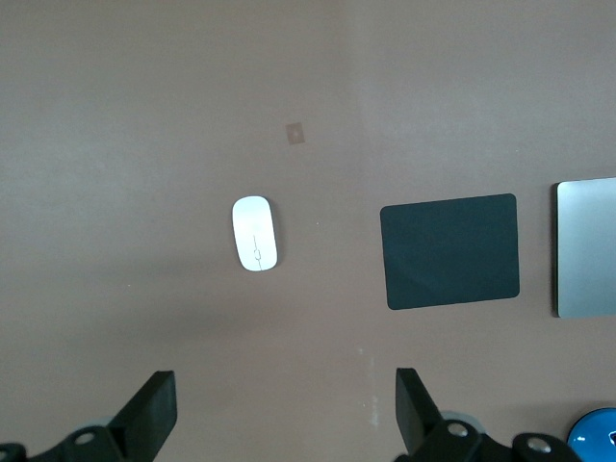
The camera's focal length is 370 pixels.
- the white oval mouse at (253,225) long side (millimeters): 114
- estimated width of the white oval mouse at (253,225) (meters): 0.058
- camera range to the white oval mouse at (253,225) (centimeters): 56.1
